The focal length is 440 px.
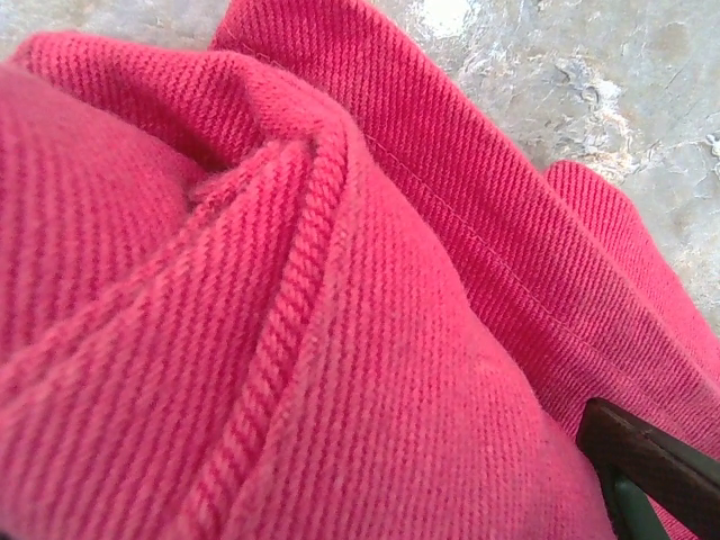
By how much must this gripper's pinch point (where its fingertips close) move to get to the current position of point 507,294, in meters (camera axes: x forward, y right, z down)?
(0.007, 0.033, -0.028)

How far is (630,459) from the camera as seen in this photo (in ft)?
0.25

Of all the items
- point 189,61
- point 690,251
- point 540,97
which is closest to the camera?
point 189,61

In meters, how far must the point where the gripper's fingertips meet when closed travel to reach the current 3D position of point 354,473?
0.04

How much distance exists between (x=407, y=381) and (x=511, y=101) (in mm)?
68

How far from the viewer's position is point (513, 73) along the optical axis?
0.09 metres

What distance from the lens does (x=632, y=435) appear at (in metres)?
0.08

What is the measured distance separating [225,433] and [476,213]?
69 mm

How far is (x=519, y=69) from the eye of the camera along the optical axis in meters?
0.09

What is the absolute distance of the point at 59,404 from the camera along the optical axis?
0.05 m

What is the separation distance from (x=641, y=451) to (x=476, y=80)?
78mm

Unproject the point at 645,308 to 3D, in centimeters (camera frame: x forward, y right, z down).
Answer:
(9.6, 6.3, 0.8)

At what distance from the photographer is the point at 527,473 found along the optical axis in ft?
0.24

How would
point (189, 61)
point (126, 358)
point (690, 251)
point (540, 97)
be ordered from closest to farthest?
point (126, 358) < point (189, 61) < point (540, 97) < point (690, 251)

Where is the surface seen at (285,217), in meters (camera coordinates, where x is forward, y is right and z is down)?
(0.066, -0.011, -0.008)

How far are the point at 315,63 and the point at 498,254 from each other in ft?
0.18

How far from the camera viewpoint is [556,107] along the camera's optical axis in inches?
3.89

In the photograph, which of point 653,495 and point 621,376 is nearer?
point 653,495

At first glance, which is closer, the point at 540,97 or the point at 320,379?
the point at 320,379

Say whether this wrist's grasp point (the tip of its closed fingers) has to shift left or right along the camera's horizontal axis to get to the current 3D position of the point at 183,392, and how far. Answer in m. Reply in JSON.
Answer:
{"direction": "left", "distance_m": 0.024}

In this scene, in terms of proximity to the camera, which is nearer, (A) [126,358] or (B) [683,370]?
(A) [126,358]

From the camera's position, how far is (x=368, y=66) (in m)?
0.09

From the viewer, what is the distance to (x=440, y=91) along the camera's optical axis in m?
0.09

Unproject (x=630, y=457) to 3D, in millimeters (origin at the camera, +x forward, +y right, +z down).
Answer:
(77, 48, 32)

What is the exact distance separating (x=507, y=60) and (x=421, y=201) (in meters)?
0.04

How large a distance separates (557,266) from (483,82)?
0.140ft

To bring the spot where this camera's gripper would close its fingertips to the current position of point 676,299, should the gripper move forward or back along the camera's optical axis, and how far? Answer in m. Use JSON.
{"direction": "forward", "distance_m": 0.021}
